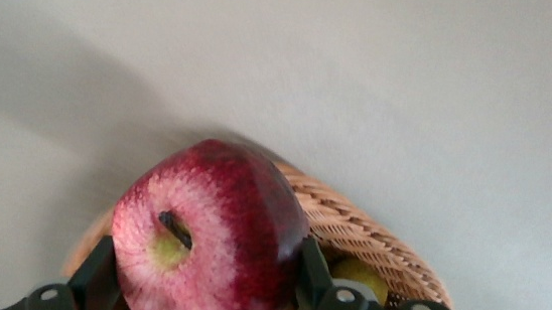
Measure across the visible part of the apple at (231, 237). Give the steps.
Actual size ≈ 7.0 cm
Opposite edges: (121, 292), (298, 204)
Size in pixels = √((298 - 121)² + (292 - 204)²) = 198 px
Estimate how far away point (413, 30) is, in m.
0.336
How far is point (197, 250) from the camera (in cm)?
12.4
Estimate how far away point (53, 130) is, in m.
0.296
